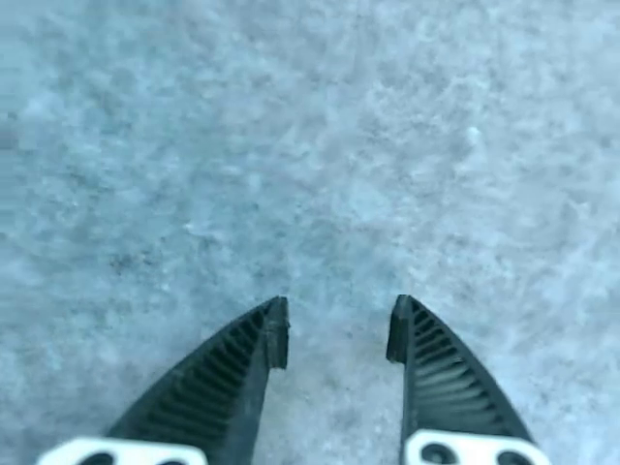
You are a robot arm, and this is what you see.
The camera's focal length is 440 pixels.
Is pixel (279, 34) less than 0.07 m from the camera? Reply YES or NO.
NO
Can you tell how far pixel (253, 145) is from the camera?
0.12 m
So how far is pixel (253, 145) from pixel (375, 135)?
0.03 m
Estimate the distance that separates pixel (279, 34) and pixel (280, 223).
0.05 m
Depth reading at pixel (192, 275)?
0.12 m
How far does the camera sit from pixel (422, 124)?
0.12 m
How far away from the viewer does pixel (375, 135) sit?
0.12 m
